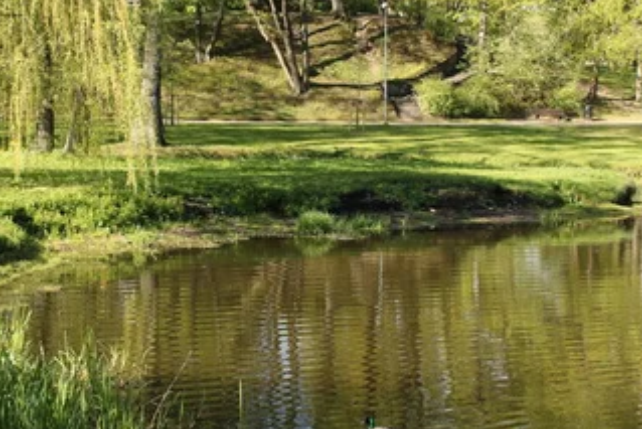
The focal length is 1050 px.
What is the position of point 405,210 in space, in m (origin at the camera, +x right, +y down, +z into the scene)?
(2.04, -0.10, 25.40)

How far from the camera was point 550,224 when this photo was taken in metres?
25.1

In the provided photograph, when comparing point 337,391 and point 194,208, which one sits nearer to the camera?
point 337,391

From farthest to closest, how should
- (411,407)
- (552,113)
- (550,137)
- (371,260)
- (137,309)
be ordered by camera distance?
(552,113) > (550,137) > (371,260) > (137,309) > (411,407)

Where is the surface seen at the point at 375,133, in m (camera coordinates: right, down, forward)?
(2.15, -3.19, 41.37)

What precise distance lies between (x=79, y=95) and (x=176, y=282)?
543 centimetres

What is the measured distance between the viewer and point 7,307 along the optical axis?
14.4 meters

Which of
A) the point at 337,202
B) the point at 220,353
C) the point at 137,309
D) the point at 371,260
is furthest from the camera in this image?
the point at 337,202

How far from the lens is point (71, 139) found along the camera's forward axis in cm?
2159

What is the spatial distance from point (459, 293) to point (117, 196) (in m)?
8.28

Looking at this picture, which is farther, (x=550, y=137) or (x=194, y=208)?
(x=550, y=137)

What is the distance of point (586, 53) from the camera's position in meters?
48.8

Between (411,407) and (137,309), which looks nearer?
(411,407)

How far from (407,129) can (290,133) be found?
5.65m

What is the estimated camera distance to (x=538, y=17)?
49670 millimetres

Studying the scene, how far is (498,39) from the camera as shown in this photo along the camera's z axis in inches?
1989

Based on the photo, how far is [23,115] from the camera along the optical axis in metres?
19.5

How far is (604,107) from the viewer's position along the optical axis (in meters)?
54.9

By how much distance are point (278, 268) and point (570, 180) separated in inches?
502

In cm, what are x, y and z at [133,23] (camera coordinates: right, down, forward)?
(-402, -411, 2219)

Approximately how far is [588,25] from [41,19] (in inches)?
1371

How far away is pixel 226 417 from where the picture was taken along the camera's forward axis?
10184 millimetres

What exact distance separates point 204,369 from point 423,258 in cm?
886
